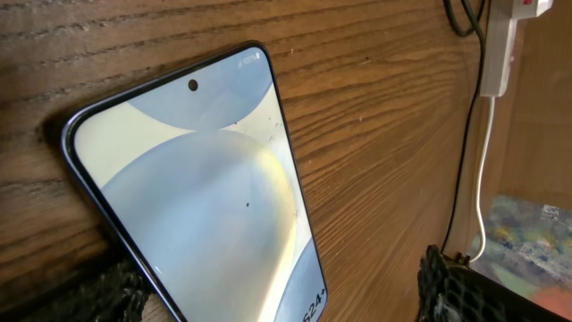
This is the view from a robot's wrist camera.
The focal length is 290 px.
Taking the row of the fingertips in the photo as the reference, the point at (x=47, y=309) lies below it.
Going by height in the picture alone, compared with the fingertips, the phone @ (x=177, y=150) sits higher.
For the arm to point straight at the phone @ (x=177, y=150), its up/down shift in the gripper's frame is 3.3 centimeters up.
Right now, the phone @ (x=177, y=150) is 5.1 centimeters from the gripper tips.
